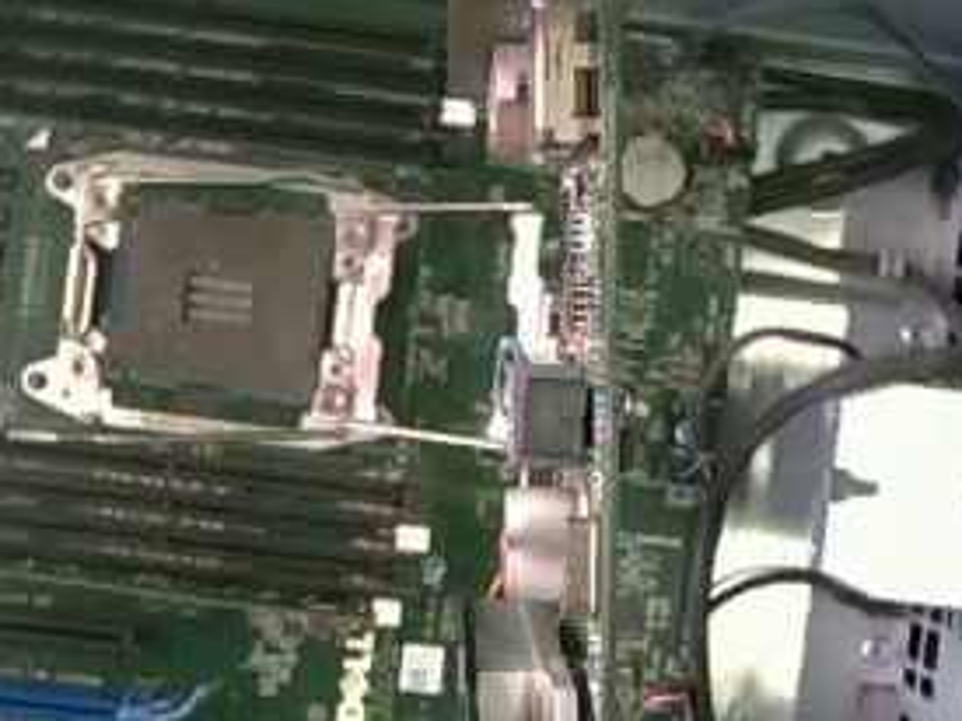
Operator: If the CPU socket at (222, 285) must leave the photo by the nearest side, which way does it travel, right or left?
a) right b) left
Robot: b) left
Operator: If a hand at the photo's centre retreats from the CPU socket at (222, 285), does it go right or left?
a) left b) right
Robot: b) right
